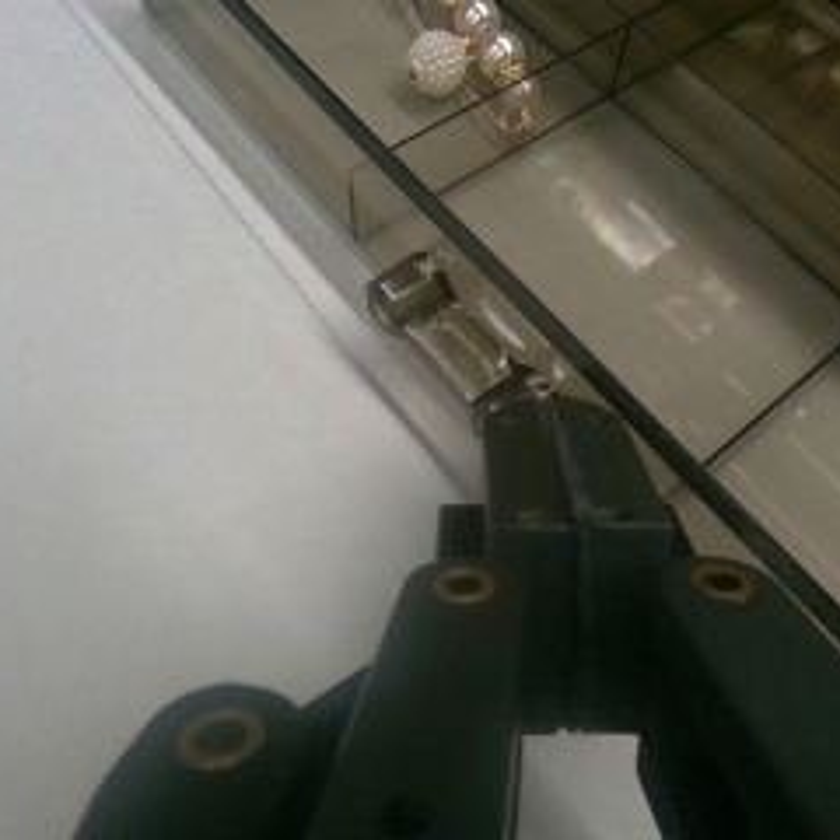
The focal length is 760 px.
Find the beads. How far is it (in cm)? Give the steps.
Position in the image: (460, 47)
Edges: (412, 49), (465, 76)
Span in the image = sqrt((465 - 412)**2 + (76 - 49)**2) = 59 px
Real span ~ 1.2 cm
Depth = focal length * real span / span in the image = 760 * 1.2 / 59 = 15.5 cm
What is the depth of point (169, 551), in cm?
11.1
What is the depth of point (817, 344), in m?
0.141
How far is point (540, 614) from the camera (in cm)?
7.3
